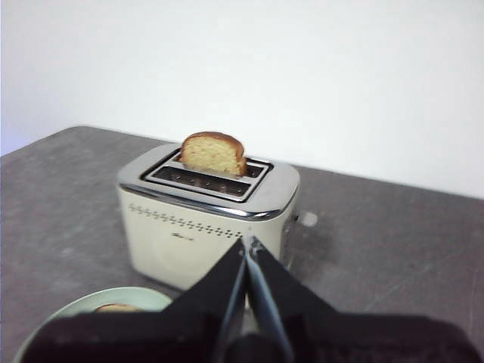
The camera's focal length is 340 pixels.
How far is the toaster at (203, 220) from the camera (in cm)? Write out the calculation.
Physical span ≈ 22.1 cm
Endpoints: (120, 205), (283, 235)
Span in pixels = √((283 - 120)² + (235 - 205)²) = 166 px
Depth = focal length · physical span / span in pixels = 340 · 22.1 / 166 = 45.3 cm
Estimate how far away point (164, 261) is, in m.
0.487
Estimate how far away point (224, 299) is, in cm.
8.4
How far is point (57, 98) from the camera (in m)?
1.056
